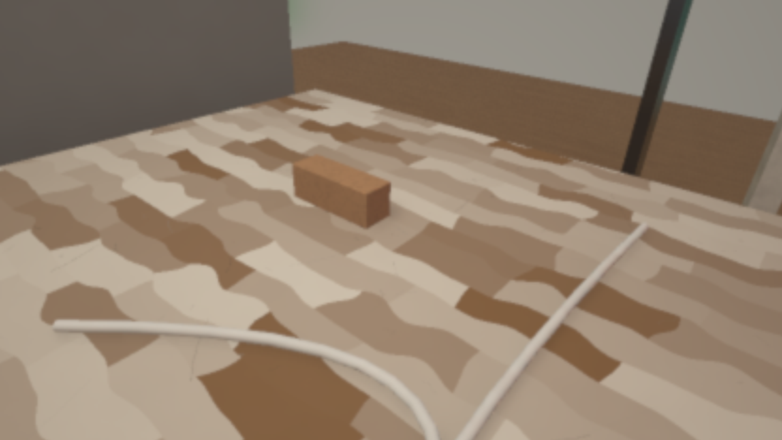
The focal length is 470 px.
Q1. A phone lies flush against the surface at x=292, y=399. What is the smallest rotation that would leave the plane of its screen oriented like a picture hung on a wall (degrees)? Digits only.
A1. 90

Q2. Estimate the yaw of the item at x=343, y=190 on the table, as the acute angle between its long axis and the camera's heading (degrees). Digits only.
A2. 52

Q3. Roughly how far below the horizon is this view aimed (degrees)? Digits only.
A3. 30

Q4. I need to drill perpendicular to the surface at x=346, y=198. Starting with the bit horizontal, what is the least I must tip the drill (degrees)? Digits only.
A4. 1

